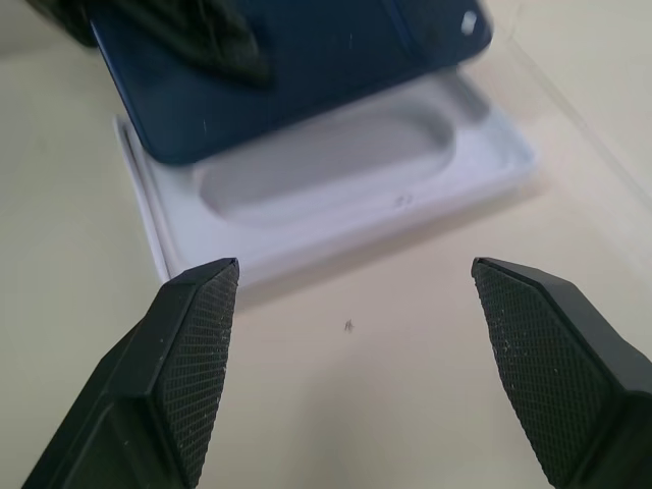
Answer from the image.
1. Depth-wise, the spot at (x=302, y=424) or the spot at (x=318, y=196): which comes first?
The spot at (x=302, y=424).
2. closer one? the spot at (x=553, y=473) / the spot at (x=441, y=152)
The spot at (x=553, y=473).
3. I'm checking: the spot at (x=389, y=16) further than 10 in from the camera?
No.
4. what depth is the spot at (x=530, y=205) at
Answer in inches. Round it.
8 in.
